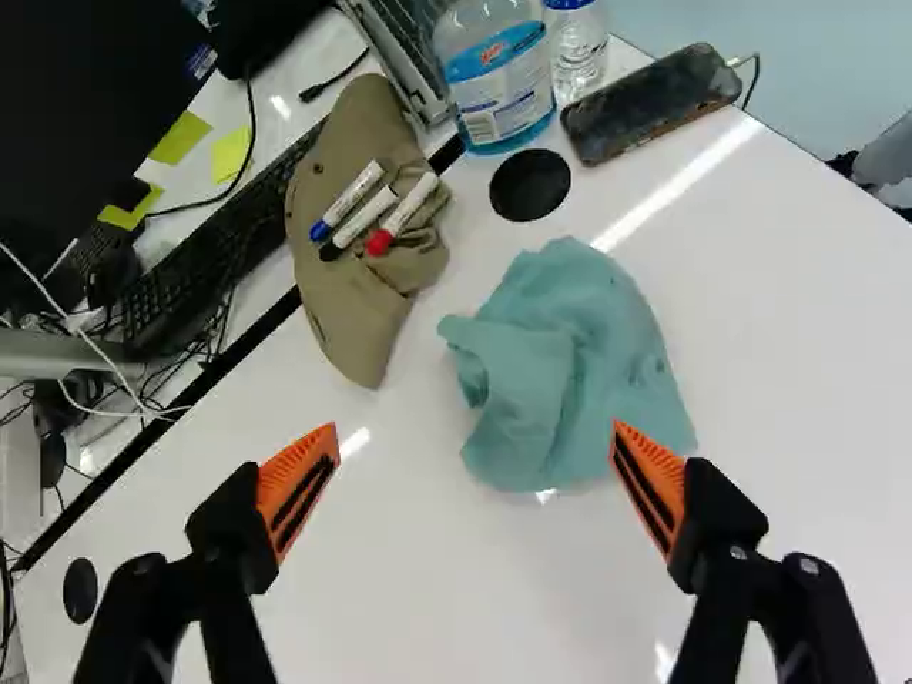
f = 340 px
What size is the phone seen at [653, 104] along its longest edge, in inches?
It's 6.5 in long.
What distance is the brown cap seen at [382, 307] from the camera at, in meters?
About 0.376 m.
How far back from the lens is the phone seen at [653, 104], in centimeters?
I'd estimate 34.0 cm.
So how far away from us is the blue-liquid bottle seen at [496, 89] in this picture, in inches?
12.6 in, roughly.
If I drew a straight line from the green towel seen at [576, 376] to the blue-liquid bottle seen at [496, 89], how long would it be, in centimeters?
roughly 28.0 cm
